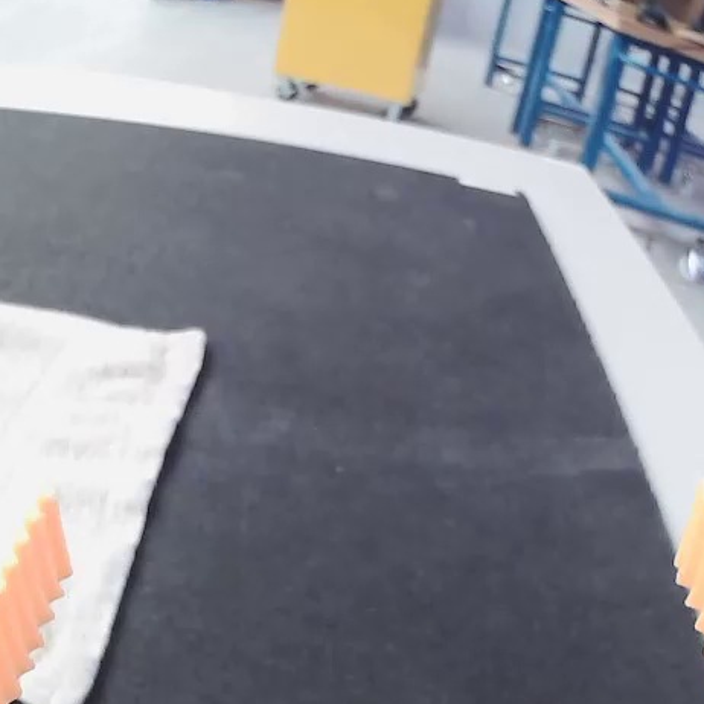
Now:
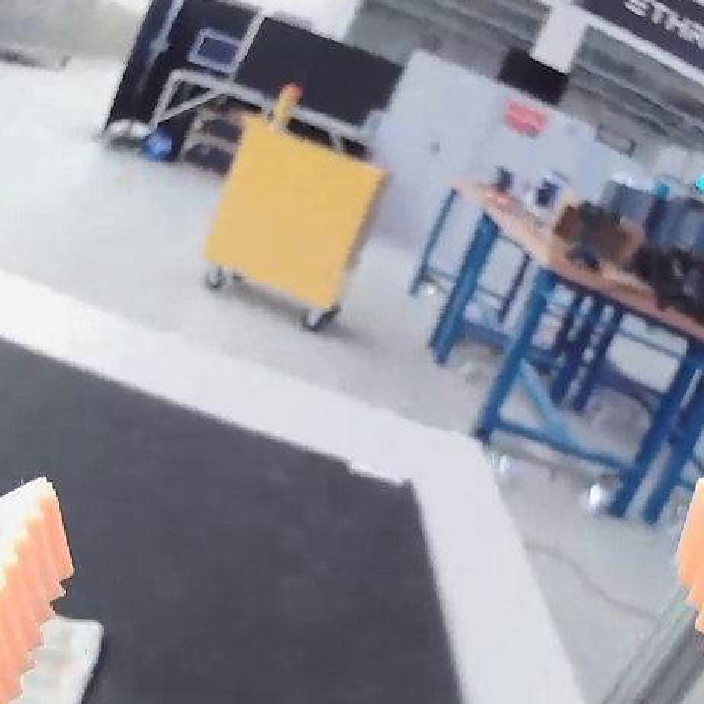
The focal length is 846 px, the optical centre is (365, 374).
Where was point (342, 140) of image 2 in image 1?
out of view
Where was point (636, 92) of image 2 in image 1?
out of view
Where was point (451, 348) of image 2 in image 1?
[534, 130]
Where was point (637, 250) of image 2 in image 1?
[703, 12]
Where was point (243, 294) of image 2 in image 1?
[319, 102]
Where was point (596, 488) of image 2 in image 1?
[693, 254]
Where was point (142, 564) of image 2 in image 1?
[246, 274]
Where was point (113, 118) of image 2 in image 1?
out of view
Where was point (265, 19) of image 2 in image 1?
out of view
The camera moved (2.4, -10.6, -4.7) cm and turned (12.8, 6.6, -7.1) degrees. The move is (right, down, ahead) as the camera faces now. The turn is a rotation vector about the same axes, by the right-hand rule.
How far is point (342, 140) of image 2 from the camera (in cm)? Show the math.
Match in image 1: out of view, so can't triangulate
Estimated depth ≈ 771.4 cm
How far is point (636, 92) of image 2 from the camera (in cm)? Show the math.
Match in image 1: out of view, so can't triangulate
Estimated depth ≈ 709.0 cm
